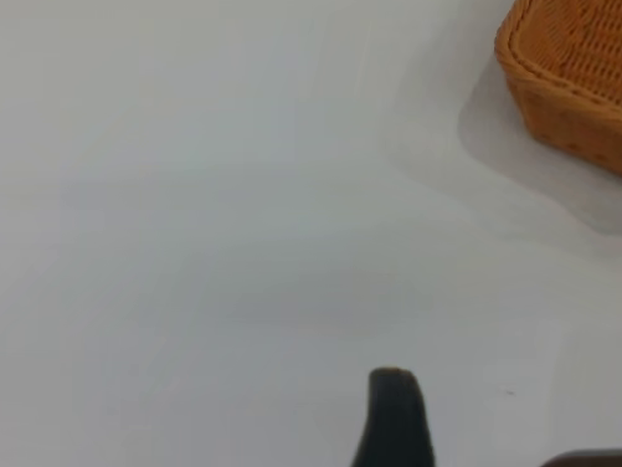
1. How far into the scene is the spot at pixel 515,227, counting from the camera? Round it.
54 cm
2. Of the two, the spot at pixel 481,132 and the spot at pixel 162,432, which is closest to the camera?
the spot at pixel 162,432
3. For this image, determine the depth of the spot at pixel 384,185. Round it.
55 cm
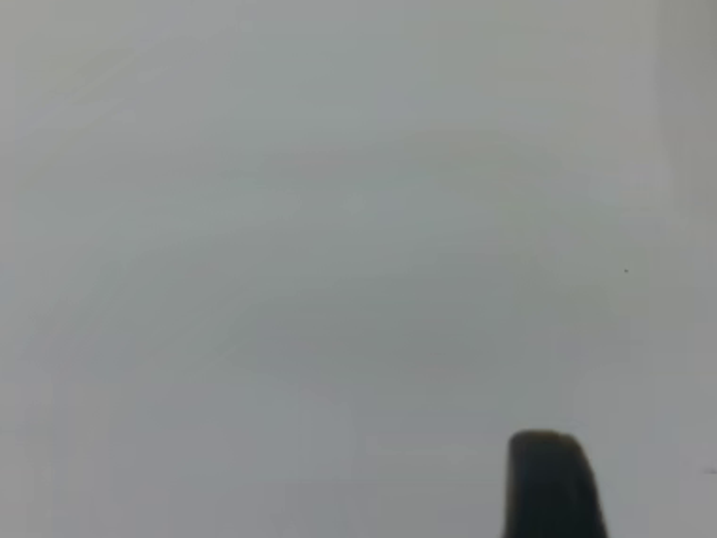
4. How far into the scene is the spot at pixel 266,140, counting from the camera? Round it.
56 cm
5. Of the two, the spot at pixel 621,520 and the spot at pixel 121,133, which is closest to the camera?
the spot at pixel 621,520
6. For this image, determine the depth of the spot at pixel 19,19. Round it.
60 cm
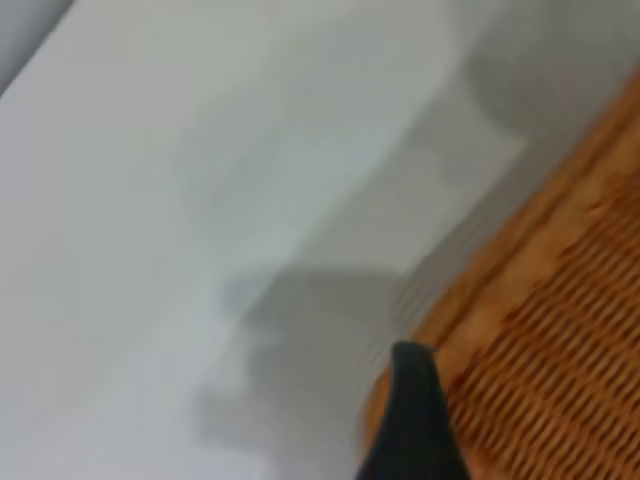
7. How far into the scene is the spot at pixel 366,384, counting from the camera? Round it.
33 cm
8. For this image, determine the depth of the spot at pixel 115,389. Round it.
33 cm
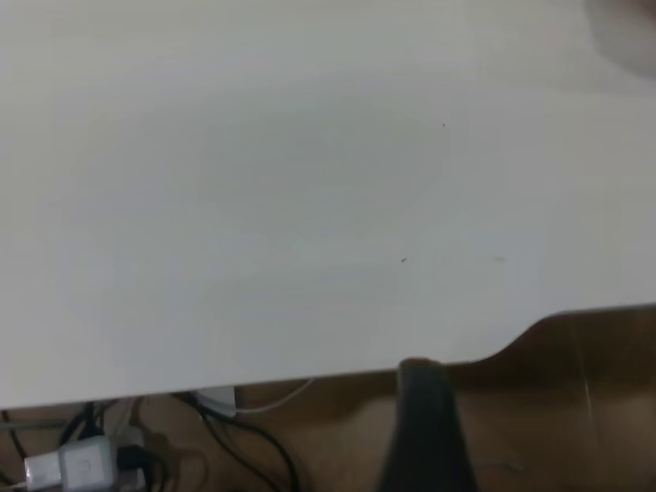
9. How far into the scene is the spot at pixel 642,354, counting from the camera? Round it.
135 cm
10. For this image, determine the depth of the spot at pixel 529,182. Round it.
48 cm
